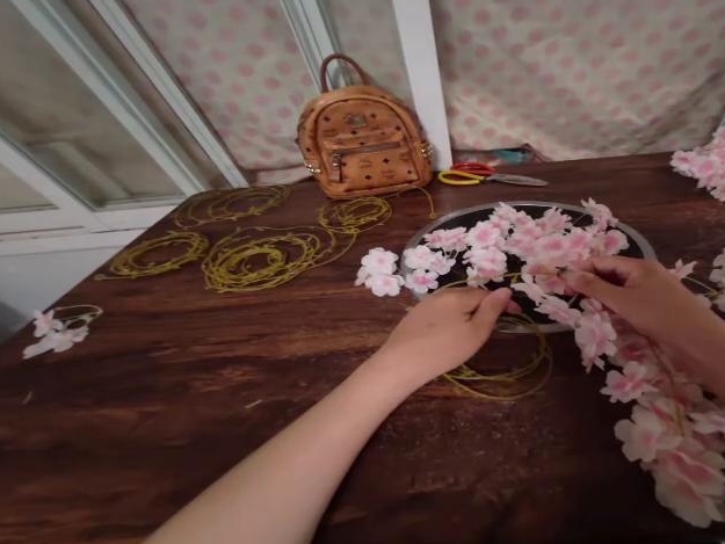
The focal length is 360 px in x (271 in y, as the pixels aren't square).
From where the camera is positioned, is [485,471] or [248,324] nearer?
[485,471]

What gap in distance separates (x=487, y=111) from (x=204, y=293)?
0.672 m

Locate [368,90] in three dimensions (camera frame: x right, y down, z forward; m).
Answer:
(0.011, -0.383, 0.573)

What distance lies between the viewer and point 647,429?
0.204 m

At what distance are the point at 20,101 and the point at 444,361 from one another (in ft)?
3.237

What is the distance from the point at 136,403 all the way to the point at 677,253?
23.58 inches

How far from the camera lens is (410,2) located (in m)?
0.484

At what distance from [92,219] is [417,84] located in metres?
0.837

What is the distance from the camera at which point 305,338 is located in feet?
1.345

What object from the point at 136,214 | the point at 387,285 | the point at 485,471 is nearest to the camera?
the point at 485,471

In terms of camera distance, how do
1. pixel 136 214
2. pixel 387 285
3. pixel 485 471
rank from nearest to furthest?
pixel 485 471
pixel 387 285
pixel 136 214

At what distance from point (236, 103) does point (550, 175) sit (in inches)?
23.82

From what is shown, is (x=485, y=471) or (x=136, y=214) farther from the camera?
(x=136, y=214)

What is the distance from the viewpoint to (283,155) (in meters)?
0.825

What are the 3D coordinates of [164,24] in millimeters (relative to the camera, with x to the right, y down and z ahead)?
(-298, -519, 649)

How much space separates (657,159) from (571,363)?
0.606 m

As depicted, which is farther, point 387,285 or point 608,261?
point 387,285

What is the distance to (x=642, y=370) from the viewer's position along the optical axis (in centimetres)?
21.3

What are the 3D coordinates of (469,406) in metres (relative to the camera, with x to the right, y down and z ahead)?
(0.088, 0.147, 0.293)

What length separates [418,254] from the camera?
1.458ft

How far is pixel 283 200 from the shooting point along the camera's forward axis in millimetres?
709

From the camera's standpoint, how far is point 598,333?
0.740ft

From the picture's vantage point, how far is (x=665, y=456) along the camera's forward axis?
0.193 meters
